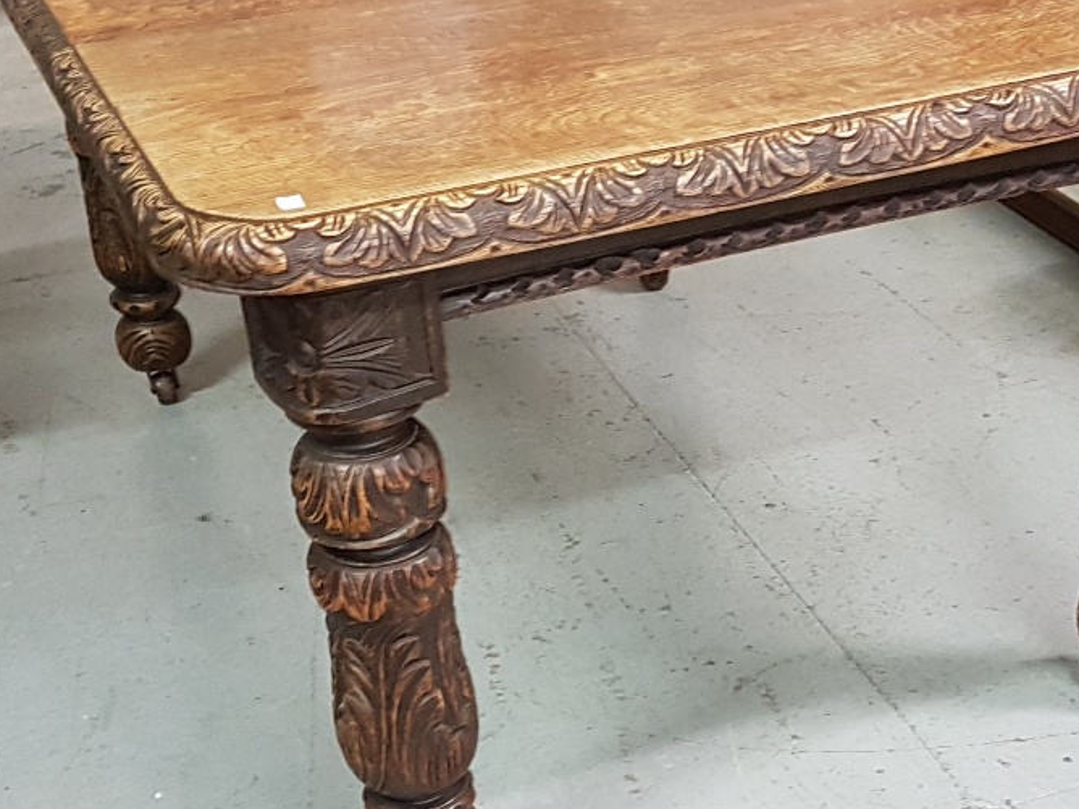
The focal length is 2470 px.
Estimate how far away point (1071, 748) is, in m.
2.661
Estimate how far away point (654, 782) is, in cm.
263.1
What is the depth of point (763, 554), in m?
3.008
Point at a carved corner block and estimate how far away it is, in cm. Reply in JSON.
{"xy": [348, 352], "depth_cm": 207.3}
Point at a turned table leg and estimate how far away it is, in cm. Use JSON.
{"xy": [385, 574], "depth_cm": 219.5}
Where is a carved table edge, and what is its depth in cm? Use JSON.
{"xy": [622, 178], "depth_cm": 203.5}
